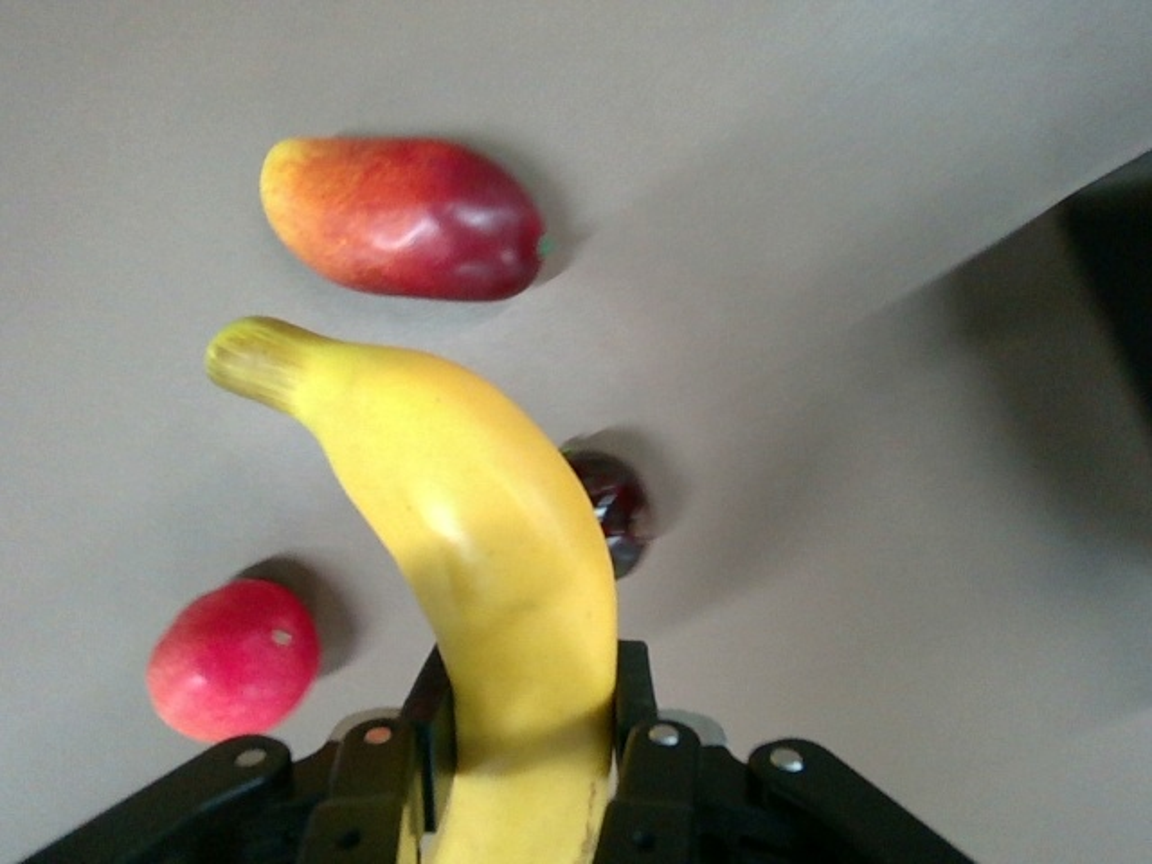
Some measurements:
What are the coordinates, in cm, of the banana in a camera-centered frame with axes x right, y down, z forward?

(-2.0, 1.7, 12.1)

